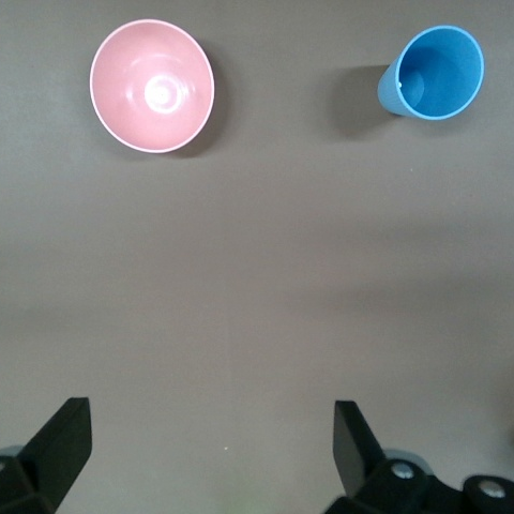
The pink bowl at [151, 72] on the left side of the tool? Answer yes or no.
yes
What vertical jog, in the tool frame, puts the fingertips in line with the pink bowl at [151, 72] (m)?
0.238 metres up.
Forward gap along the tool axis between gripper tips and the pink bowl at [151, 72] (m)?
0.346 metres.
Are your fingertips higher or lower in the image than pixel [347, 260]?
Lower.
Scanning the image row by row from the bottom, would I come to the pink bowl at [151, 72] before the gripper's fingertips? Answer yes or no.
No.
